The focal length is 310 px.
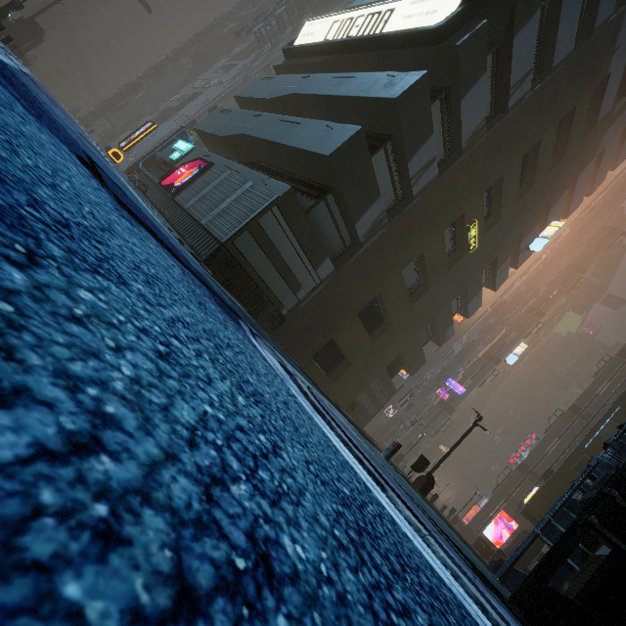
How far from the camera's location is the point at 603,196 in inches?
1491

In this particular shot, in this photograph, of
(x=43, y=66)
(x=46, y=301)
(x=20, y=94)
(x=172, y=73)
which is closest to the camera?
(x=46, y=301)

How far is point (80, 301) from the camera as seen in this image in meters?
0.64

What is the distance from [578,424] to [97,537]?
152 feet

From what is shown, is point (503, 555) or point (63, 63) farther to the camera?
point (63, 63)

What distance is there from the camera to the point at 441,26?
10578mm

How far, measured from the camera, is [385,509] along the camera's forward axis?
193 centimetres

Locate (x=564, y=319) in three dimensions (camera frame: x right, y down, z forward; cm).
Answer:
(5658, 143, 7031)

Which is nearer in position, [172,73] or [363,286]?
[363,286]

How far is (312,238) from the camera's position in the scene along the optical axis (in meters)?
10.9

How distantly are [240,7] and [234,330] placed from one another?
2246 inches

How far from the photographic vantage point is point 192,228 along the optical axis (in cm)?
1038

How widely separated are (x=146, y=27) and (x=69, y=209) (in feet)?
348

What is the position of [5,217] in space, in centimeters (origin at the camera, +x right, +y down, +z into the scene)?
(-64, -20, 66)

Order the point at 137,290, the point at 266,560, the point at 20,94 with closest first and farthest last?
the point at 266,560 → the point at 137,290 → the point at 20,94

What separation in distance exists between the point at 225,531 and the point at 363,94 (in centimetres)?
1351

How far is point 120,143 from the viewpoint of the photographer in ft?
63.9

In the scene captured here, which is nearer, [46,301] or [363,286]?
[46,301]

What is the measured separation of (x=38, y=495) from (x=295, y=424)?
4.57ft

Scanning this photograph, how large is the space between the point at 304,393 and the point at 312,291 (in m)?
8.64

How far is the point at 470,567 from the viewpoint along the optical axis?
3.38 m

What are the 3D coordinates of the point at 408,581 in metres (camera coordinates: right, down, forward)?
(0.33, 0.92, 1.07)

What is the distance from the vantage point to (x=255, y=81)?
696 inches
